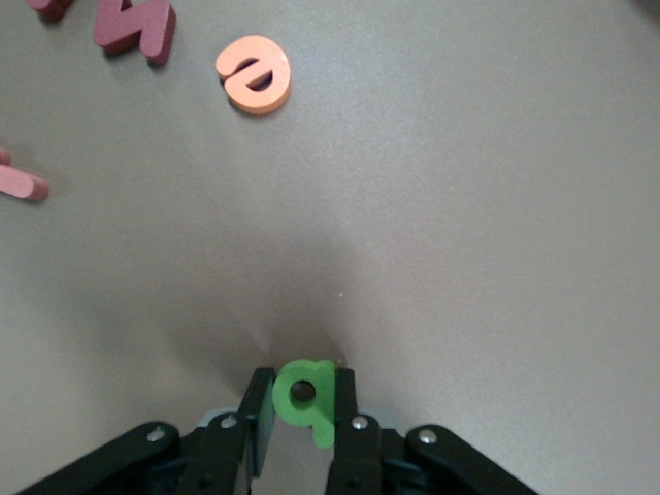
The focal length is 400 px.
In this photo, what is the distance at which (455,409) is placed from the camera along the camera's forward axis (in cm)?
16.5

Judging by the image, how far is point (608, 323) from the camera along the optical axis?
16.8 cm

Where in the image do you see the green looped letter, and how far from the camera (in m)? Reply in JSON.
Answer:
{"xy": [306, 405], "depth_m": 0.152}

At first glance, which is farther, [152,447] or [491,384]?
[491,384]

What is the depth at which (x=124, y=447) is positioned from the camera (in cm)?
10.6

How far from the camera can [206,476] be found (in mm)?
89

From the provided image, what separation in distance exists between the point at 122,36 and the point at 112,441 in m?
0.135

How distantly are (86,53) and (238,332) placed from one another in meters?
0.121

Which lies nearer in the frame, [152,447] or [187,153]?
[152,447]

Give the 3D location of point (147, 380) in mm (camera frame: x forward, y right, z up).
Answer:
(157, -73, -52)

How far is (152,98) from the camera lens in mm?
151

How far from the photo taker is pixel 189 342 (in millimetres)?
157

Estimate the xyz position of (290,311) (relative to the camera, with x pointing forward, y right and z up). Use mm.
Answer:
(159, -17, -25)

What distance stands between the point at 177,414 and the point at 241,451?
66mm

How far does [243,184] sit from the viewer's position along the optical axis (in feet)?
0.509

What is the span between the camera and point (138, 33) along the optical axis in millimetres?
145

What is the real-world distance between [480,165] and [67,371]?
0.183 m

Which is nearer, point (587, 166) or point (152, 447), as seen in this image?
point (152, 447)
